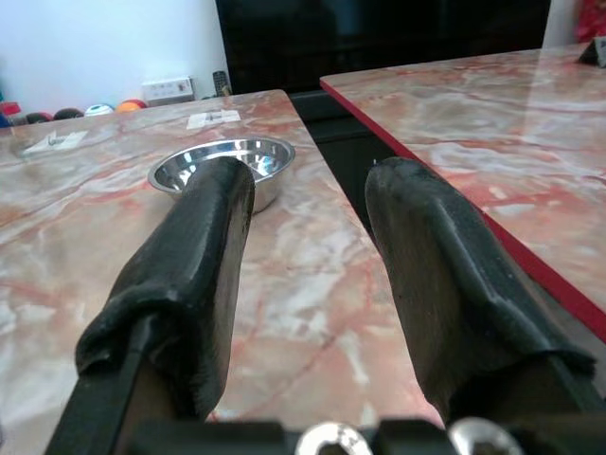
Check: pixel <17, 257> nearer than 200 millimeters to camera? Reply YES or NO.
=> NO
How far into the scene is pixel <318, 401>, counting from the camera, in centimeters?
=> 20.7 centimeters
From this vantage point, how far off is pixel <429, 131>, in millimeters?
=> 534 millimeters
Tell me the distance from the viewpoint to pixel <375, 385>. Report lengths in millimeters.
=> 211 millimeters
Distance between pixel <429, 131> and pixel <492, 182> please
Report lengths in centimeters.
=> 17.4 centimeters
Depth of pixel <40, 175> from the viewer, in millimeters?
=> 574 millimeters
